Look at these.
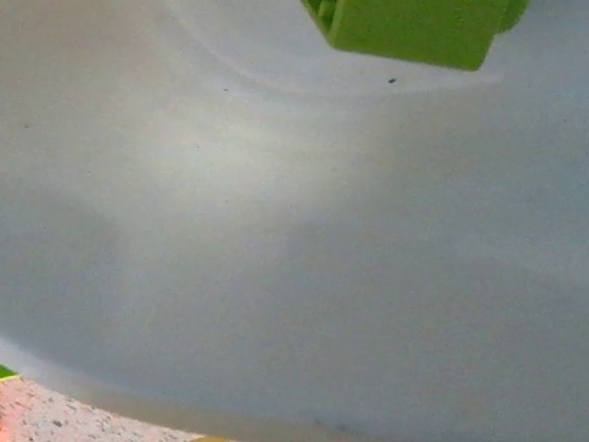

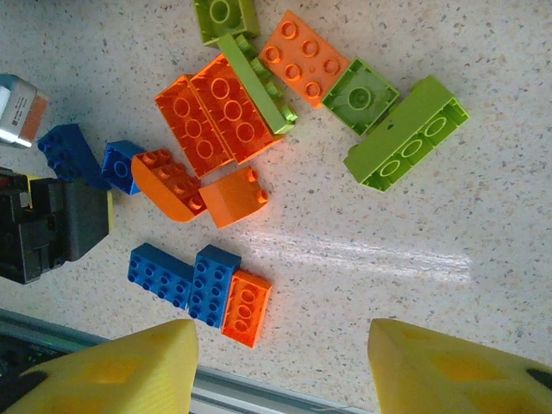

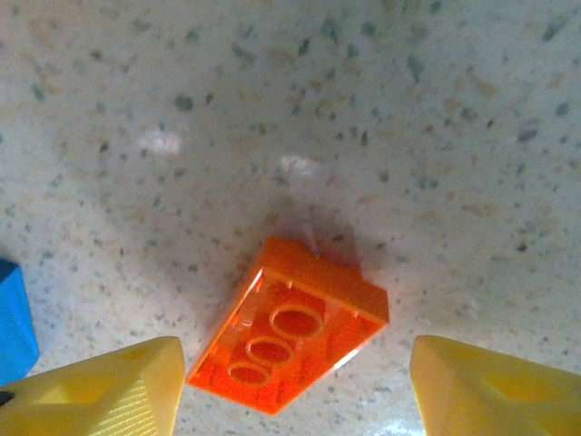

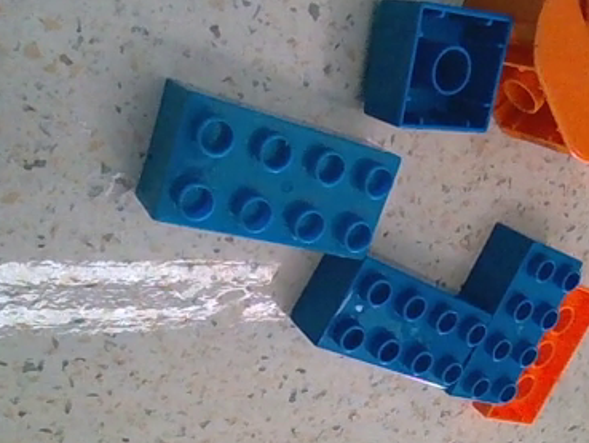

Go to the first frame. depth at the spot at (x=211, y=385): 0.06 m.
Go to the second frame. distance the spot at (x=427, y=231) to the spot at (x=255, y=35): 0.17 m.
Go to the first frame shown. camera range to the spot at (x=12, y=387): 0.20 m.
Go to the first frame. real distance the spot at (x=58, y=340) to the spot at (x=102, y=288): 0.01 m.
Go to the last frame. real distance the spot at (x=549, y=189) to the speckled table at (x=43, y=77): 0.18 m.
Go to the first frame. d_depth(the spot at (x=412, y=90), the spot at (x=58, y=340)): 0.03 m.
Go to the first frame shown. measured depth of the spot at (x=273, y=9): 0.10 m.
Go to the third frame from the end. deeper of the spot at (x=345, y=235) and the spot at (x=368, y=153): The spot at (x=345, y=235).
